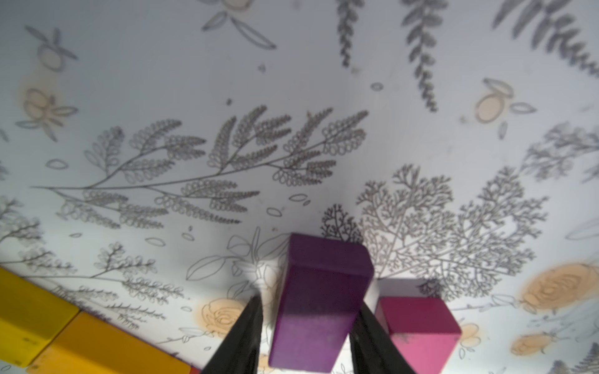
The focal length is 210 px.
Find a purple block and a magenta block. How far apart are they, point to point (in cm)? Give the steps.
Purple block: pixel (329, 266), depth ≈ 7.2 cm
Magenta block: pixel (421, 325), depth ≈ 8.3 cm
Difference in the image plane ≈ 4.6 cm
Depth difference = 8.3 − 7.2 = 1.1 cm
Distance = √(difference in the image plane² + depth difference²) = √(4.6² + 1.1²) = 4.7 cm
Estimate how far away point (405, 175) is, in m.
0.068
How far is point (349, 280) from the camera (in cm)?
7.3
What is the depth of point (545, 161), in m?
0.067
